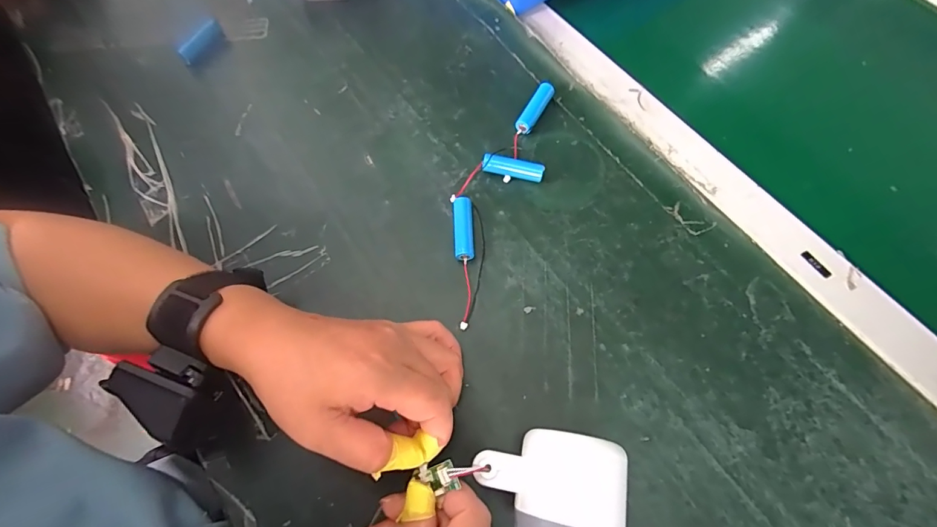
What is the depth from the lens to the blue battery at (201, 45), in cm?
41.7
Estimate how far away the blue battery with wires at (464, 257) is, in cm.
32.2
